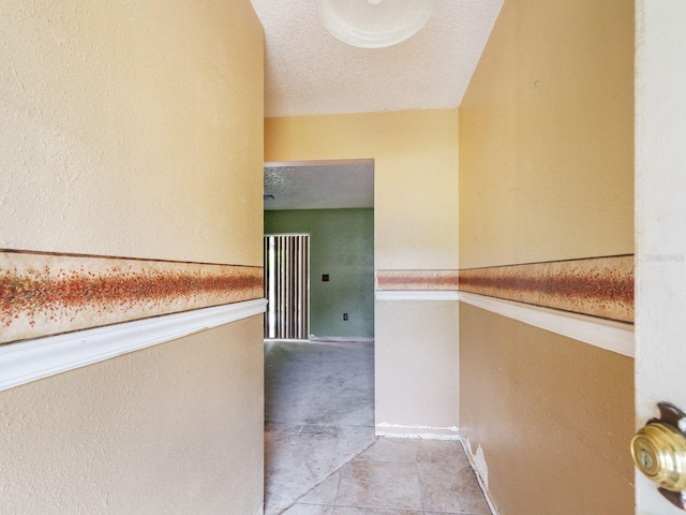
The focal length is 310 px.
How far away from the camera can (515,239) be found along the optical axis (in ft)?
4.13

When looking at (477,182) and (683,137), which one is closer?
(683,137)

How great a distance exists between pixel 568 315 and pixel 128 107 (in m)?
1.22

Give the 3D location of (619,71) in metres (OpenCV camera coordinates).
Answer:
(0.60, -0.40, 0.67)

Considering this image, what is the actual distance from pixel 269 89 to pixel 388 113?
87 cm

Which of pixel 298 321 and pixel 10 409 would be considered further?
pixel 298 321

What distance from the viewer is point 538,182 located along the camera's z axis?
41.5 inches

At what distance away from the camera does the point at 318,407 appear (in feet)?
9.21

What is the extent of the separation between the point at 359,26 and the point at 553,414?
1.42 m

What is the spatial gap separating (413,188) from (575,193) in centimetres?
150

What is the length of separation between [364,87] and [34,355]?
81.4 inches

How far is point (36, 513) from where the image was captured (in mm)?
501

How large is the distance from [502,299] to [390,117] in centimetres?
158

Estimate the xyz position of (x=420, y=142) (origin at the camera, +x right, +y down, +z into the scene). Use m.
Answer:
(0.57, -0.85, 2.29)

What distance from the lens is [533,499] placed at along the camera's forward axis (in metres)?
1.08

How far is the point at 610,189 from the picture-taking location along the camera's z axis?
2.32 ft

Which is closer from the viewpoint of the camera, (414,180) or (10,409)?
(10,409)

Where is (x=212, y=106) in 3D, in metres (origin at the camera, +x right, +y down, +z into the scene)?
(-0.45, -0.52, 1.07)

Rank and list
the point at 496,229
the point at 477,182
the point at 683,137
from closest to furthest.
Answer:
the point at 683,137 → the point at 496,229 → the point at 477,182

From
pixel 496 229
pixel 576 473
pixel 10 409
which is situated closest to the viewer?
pixel 10 409

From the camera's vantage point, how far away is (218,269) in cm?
110

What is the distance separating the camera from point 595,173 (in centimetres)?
76

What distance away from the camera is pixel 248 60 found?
1361mm
